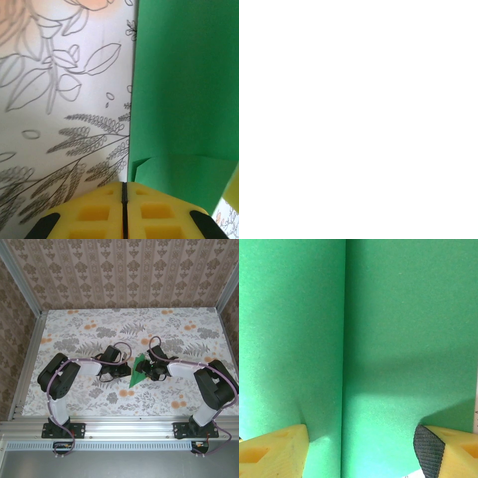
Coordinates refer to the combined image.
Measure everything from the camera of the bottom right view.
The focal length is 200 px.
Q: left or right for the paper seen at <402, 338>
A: right
